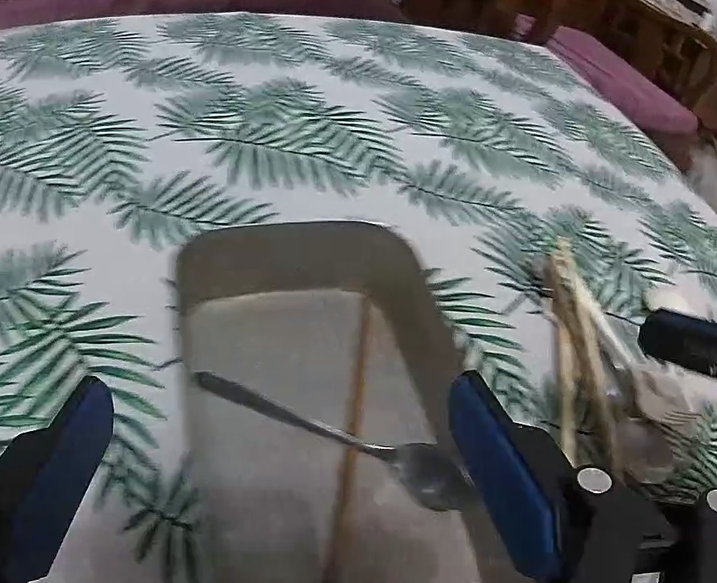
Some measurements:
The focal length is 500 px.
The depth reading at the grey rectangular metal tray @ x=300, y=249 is 264 millimetres.
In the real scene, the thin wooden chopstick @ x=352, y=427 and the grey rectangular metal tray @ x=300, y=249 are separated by 97 millimetres, point to point.
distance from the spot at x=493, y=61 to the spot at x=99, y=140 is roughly 532 millimetres
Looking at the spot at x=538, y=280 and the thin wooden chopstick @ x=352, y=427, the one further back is the spot at x=538, y=280.
